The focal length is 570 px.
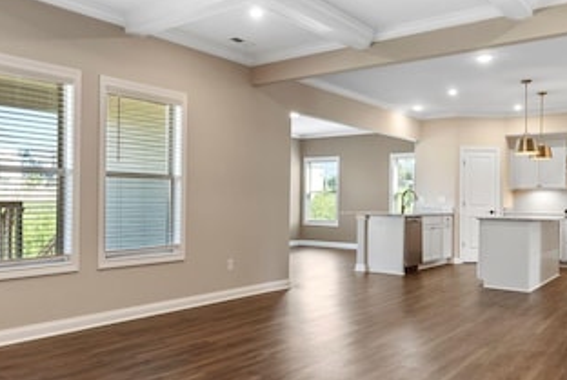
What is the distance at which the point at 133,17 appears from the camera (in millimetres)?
4947

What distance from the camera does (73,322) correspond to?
4.63 meters

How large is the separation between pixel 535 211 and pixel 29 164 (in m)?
8.82

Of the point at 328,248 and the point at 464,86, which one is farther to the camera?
the point at 328,248

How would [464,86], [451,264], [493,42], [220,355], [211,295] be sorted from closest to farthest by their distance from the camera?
[220,355], [493,42], [211,295], [464,86], [451,264]

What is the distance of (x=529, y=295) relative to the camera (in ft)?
22.4

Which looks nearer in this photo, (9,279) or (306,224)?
(9,279)

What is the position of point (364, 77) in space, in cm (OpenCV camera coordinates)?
(101, -141, 722)

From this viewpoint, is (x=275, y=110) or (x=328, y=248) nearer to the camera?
(x=275, y=110)

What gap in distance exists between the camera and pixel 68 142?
4.65 metres

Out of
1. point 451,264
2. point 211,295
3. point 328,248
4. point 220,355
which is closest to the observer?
point 220,355

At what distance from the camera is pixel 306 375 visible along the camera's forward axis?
141 inches

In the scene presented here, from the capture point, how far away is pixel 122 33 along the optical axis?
5075mm

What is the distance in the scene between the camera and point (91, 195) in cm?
482

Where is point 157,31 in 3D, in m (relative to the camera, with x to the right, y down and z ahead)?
(-1.13, -1.40, 5.00)

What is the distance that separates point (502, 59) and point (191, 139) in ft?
11.5

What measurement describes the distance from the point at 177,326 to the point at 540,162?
7721 mm

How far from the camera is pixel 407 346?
435 cm

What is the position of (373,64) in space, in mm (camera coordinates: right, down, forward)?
(850, -1193, 5482)

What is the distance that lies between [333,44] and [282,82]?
115 centimetres

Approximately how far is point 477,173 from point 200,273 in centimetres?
637

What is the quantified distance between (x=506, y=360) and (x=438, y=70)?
3.87 metres

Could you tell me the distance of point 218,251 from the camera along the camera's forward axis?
241 inches
